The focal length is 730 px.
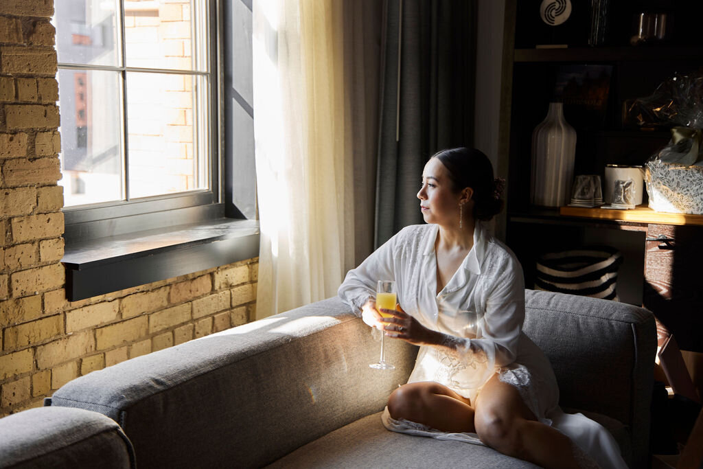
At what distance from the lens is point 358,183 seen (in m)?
3.14

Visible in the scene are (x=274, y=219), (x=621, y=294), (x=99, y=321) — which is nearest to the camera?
(x=99, y=321)

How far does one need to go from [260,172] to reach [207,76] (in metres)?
0.47

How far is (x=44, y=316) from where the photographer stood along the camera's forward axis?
2.04m

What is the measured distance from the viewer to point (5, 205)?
1919 millimetres

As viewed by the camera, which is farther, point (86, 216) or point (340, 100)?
point (340, 100)

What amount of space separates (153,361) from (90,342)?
0.70 m

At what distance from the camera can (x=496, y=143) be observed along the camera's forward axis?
364 centimetres

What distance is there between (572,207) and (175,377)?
6.63ft

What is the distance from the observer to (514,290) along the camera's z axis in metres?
1.93

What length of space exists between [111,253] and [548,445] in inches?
53.5

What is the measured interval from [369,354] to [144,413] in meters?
0.79

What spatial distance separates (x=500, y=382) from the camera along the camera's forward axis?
6.23ft

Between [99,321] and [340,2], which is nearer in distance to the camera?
[99,321]

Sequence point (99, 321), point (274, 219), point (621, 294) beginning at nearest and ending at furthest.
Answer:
1. point (99, 321)
2. point (274, 219)
3. point (621, 294)

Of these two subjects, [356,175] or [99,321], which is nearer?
[99,321]

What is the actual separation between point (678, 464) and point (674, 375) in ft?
2.26

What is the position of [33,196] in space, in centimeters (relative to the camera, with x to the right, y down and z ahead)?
(-87, -11, 200)

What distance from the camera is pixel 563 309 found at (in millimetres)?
2170

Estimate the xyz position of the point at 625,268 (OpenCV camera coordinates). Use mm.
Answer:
(1299, 163, 3449)

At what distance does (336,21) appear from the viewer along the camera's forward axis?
113 inches

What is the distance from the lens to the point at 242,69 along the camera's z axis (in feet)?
9.32

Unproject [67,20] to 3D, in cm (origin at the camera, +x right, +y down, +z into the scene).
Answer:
(-89, -67, 229)
